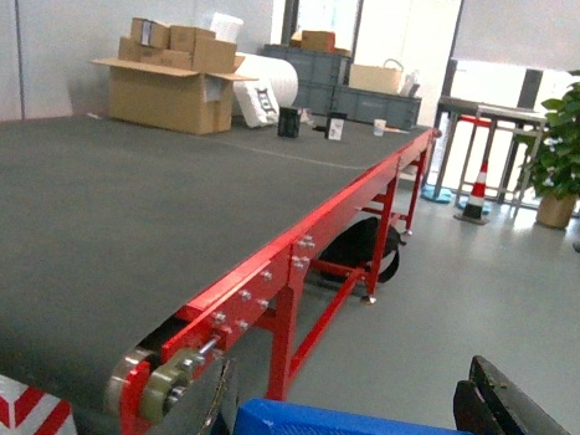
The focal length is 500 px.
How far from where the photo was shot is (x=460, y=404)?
0.094m

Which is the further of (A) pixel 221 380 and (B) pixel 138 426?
(B) pixel 138 426

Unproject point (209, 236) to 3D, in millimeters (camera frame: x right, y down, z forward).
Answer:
(-162, 39, 998)

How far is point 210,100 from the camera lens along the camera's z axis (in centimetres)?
211.4

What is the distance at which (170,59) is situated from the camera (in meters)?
2.097

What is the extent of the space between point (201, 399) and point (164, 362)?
1.846 feet

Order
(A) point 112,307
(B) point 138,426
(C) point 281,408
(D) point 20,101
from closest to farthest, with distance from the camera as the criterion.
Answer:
(C) point 281,408 → (B) point 138,426 → (A) point 112,307 → (D) point 20,101

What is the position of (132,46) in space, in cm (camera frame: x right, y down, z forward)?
(-66.6, -71.9, 216.9)

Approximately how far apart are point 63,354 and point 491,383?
61.5 centimetres

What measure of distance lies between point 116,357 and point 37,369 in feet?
0.347

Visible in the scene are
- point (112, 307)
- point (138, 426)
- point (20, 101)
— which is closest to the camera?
point (138, 426)

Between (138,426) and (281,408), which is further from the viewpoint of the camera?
(138,426)

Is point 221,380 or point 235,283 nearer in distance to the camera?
point 221,380

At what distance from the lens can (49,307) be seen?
676mm

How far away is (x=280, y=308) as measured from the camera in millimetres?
1133

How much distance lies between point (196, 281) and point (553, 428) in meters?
0.751

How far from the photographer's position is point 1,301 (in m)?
0.680

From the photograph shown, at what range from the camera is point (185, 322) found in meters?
0.708

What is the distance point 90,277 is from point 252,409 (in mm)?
759

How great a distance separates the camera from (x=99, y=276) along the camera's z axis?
0.779m

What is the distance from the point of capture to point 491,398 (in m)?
0.082

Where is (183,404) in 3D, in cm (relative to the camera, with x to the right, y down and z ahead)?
(-1.8, 3.2, 8.4)

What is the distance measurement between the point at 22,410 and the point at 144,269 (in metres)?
0.647
